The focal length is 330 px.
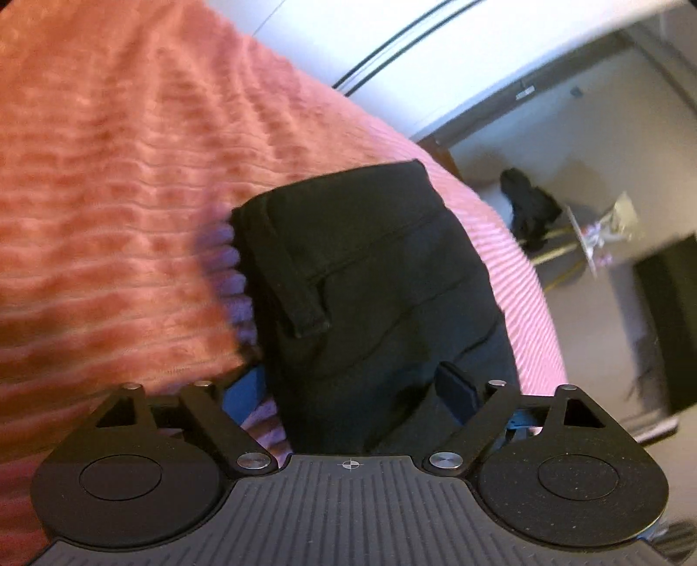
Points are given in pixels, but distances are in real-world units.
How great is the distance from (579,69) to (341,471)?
350.6cm

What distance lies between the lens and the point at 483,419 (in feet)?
0.256

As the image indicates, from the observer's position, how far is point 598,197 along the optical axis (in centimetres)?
184.7

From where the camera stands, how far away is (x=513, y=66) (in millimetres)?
1056

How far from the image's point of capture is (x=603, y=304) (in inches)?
70.40

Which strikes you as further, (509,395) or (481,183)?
(481,183)

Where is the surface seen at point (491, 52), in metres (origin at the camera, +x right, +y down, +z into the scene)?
(0.584, -1.022, 0.972)

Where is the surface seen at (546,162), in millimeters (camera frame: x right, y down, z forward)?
(1603, -1117, 2152)

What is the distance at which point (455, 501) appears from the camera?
5.1cm

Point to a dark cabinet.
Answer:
(666,313)

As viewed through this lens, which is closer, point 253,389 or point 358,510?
point 358,510

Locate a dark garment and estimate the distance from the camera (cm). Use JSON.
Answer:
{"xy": [527, 209], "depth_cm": 192.7}

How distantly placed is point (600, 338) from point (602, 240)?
2.295ft

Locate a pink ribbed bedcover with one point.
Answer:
(130, 174)

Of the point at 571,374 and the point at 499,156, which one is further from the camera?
the point at 499,156

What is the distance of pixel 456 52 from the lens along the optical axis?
3.226 feet

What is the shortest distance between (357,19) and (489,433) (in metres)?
1.211

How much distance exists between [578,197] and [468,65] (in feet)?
5.072

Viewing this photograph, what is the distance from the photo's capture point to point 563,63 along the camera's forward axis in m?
1.946

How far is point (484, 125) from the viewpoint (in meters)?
2.551
